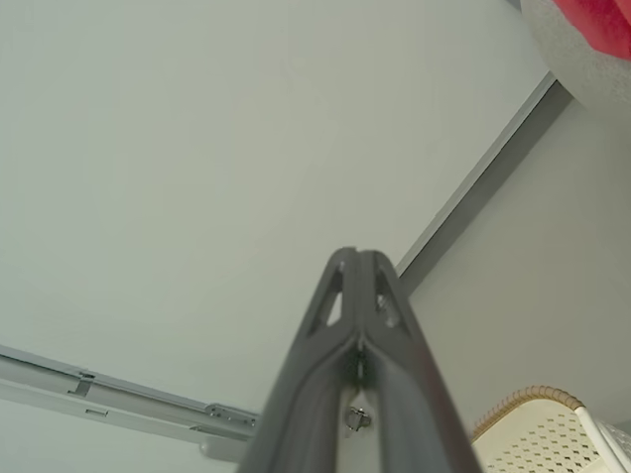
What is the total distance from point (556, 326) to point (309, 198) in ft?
1.361

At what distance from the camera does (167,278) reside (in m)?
0.875

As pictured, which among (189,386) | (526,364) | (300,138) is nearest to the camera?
(526,364)

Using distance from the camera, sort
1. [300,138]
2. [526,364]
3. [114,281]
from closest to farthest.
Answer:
[526,364], [300,138], [114,281]

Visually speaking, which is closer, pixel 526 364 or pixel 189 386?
pixel 526 364

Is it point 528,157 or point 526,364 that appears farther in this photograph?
point 528,157

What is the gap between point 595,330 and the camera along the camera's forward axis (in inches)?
22.30

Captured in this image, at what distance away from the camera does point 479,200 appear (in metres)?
0.855

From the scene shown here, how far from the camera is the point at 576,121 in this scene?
0.720m

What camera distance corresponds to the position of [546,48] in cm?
39.7

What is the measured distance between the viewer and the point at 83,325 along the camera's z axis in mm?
920

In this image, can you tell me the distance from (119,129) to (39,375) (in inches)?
20.48

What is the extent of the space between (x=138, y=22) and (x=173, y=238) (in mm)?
342

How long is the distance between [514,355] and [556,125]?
37.7cm

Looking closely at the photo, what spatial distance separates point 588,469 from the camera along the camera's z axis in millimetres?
481

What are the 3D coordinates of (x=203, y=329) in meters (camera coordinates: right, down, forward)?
(-0.211, 0.177, 0.946)

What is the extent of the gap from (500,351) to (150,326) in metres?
0.624

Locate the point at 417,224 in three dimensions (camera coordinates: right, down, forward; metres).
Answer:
(0.179, -0.021, 0.847)

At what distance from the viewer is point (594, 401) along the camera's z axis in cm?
53.5

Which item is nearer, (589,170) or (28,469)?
(589,170)

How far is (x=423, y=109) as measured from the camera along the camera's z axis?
28.95 inches

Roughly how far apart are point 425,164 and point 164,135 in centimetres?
40.9

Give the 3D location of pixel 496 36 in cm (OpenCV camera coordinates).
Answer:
(26.3, -29.1, 68.1)
